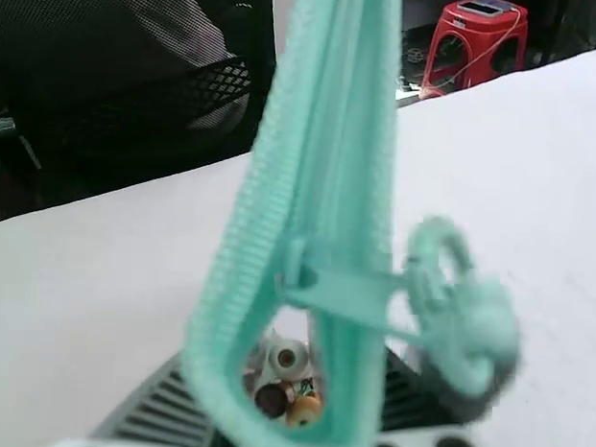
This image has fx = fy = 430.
the point at (x=533, y=266) z-depth: 314 millimeters
the point at (x=161, y=186) to the point at (x=533, y=266) straight line: 346 millimeters
camera depth of the point at (x=161, y=186): 449 millimeters
